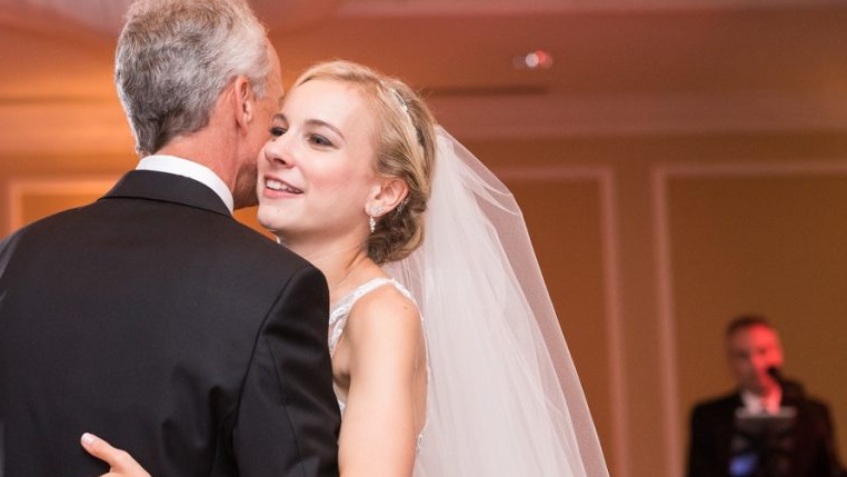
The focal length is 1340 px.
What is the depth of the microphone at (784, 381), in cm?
599.2
